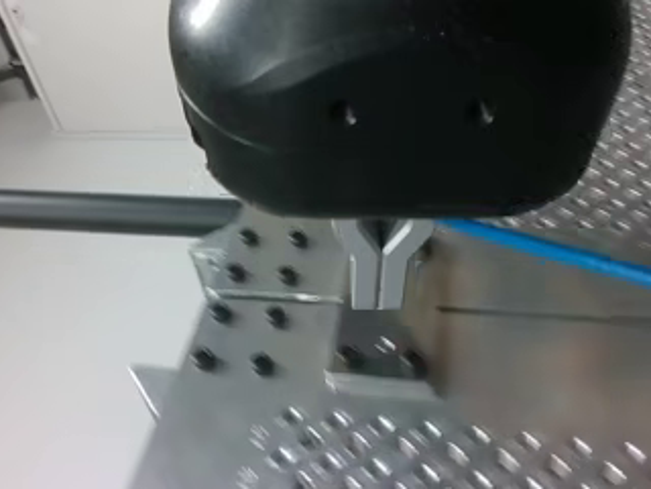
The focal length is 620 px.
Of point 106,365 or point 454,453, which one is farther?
point 106,365

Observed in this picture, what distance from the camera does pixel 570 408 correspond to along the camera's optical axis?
26.3 centimetres

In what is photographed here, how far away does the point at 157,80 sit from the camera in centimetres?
163.0

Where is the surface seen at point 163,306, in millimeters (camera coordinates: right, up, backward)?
(-343, -132, -1313)

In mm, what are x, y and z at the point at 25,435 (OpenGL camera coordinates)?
(-543, -345, -1119)

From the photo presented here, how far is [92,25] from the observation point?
1559 mm

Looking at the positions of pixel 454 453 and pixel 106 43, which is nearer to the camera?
pixel 454 453

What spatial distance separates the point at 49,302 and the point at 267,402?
1.22m

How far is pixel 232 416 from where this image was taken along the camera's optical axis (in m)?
0.28

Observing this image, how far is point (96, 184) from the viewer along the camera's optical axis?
1.62 m

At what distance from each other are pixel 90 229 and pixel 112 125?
140.5cm

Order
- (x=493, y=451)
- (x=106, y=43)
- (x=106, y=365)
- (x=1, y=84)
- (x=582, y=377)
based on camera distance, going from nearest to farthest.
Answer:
(x=493, y=451)
(x=582, y=377)
(x=106, y=365)
(x=106, y=43)
(x=1, y=84)

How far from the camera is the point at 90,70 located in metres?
1.65

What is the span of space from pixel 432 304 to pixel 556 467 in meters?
0.10

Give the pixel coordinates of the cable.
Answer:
[607,269]

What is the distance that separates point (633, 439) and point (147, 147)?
1.64 metres

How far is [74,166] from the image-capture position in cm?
169.8

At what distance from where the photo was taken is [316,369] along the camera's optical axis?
29.2cm
